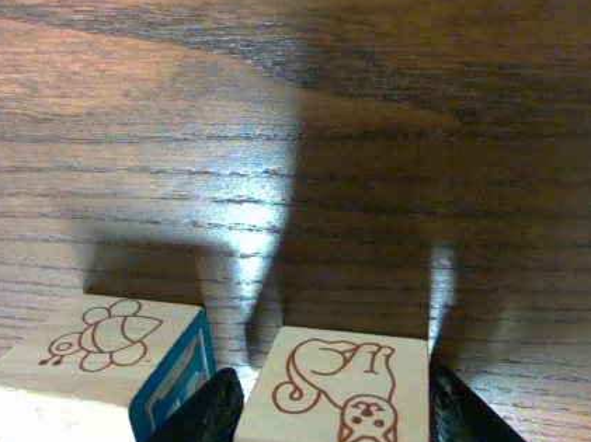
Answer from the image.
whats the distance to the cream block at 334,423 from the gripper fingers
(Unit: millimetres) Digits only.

22

